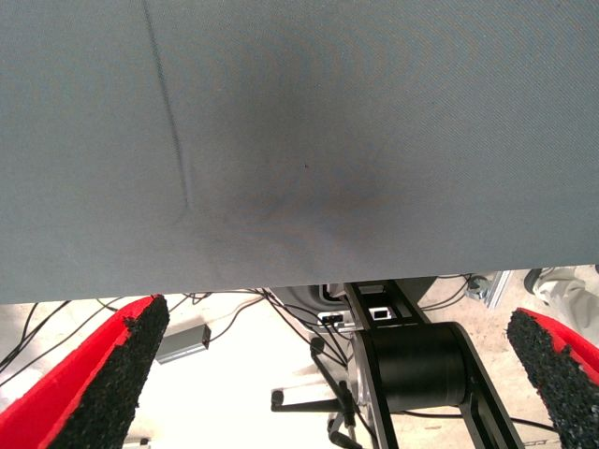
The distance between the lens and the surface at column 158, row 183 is 20 cm.
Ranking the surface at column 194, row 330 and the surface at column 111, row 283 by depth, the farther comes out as the surface at column 194, row 330.
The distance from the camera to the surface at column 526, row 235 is 24 cm.
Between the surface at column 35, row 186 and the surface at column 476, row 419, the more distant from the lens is the surface at column 476, row 419.
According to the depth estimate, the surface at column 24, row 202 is 20 cm from the camera.
